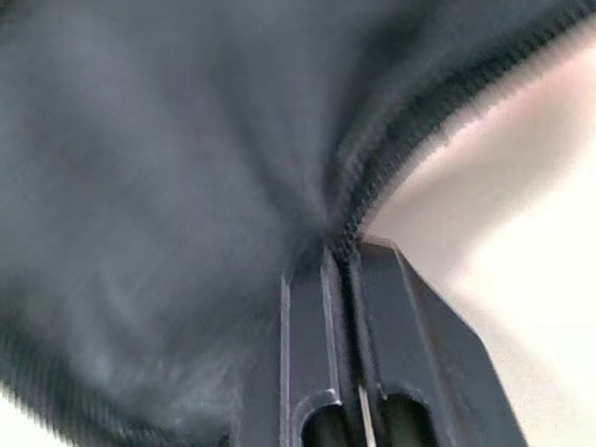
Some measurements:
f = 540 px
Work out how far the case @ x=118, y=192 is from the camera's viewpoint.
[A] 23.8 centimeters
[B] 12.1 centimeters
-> [B]
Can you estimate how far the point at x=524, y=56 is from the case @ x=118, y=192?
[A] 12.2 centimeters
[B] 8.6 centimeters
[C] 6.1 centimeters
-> [B]
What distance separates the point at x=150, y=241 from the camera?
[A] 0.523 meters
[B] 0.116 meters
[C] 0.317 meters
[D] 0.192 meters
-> [B]
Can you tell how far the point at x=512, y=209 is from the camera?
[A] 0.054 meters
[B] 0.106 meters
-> [B]
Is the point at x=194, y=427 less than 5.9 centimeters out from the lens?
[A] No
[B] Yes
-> [A]
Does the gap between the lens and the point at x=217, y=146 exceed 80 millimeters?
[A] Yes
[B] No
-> [A]
